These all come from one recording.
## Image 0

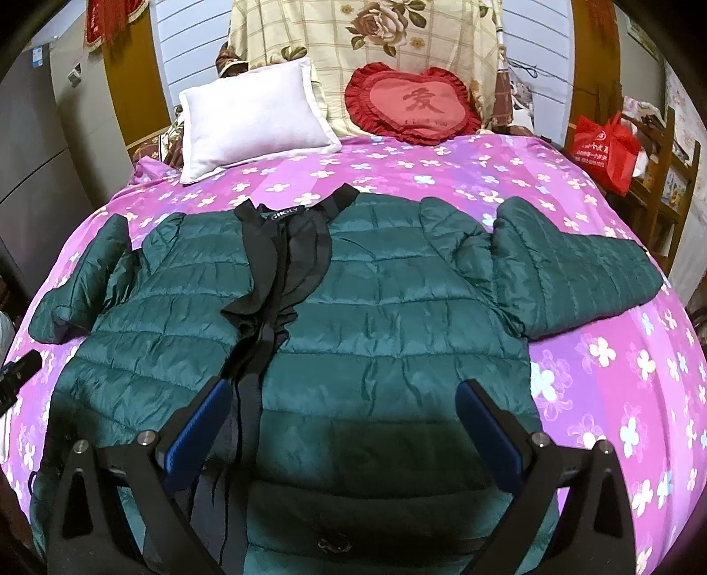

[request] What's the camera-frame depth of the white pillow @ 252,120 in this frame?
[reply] 53.9 centimeters
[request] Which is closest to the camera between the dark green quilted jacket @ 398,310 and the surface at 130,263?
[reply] the dark green quilted jacket @ 398,310
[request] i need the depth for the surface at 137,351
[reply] 19.2 centimeters
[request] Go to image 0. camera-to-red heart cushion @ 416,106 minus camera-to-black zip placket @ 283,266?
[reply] 40.7 centimeters
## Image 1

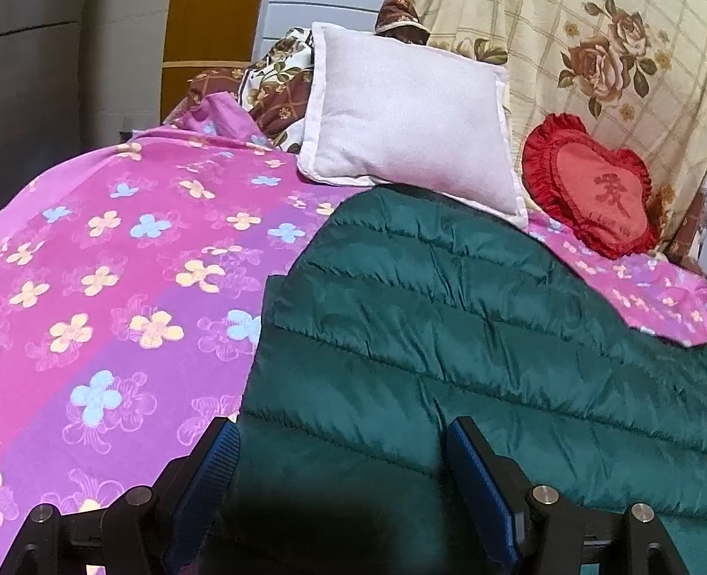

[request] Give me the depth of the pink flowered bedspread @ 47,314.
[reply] 21.5 centimeters
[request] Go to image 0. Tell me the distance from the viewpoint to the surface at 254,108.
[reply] 53.8 centimeters
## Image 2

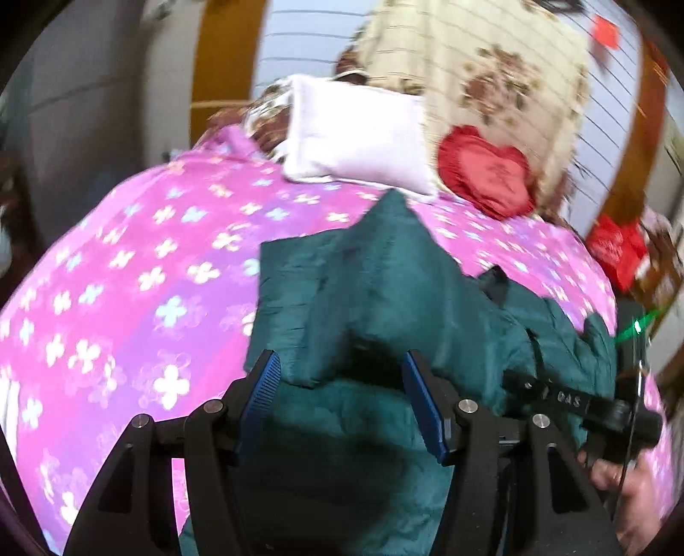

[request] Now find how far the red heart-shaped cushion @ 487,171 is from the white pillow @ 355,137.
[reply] 51.8 centimeters
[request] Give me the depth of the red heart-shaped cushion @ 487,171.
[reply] 75.8 centimeters
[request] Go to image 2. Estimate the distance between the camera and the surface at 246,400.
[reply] 7.8 centimeters
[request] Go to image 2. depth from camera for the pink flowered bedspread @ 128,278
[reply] 25.6 centimeters
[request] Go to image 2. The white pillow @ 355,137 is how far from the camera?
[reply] 56.7 centimeters
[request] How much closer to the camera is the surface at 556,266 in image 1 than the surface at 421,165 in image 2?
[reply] 43.6 centimeters
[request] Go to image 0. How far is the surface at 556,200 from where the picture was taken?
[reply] 39.3 centimeters
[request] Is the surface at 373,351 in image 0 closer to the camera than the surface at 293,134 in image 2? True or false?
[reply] true
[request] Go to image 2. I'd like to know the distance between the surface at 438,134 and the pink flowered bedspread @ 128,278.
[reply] 94.1 centimeters
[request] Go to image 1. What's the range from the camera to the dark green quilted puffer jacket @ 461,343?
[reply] 14.4 centimeters
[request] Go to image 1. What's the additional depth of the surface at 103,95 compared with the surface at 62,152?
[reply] 18.9 centimeters
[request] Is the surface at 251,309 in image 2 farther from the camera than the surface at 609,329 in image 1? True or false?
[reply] true
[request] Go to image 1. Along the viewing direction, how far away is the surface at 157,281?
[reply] 27.3 centimeters
